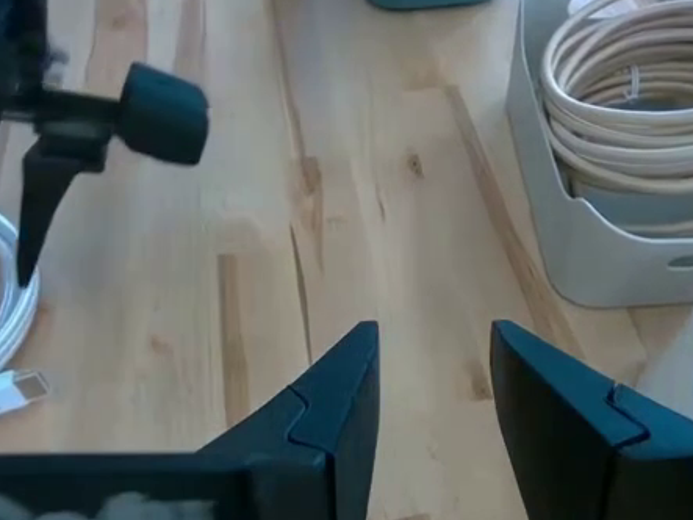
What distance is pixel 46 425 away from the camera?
26.6 cm

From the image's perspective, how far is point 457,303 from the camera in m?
0.282

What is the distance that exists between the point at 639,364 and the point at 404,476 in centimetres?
13.5

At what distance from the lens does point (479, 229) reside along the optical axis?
305mm

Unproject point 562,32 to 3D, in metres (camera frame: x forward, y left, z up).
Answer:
(0.288, -0.128, 0.134)

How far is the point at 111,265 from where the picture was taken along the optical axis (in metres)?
0.309

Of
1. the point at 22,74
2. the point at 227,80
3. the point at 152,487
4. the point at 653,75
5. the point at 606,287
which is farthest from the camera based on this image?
the point at 227,80

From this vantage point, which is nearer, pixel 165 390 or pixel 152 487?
pixel 152 487

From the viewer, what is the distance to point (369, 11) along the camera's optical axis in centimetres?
41.3

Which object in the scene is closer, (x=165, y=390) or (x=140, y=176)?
(x=165, y=390)

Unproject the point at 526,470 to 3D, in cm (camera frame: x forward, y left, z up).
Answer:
(9.1, -3.4, -3.9)

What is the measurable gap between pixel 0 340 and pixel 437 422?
224 mm

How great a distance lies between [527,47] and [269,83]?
0.182 metres

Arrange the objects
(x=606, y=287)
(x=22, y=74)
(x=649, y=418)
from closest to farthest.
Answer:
1. (x=649, y=418)
2. (x=22, y=74)
3. (x=606, y=287)

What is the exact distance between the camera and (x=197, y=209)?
1.070 feet

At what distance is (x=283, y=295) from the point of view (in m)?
0.291

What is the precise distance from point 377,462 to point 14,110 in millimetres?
220

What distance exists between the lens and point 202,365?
274mm

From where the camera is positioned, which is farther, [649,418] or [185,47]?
[185,47]

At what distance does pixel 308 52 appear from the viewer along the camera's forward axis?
394 millimetres

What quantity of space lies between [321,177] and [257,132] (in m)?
0.060

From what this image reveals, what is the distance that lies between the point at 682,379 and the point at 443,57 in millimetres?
283

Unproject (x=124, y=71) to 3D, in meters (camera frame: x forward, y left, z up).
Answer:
(0.394, 0.163, 0.139)
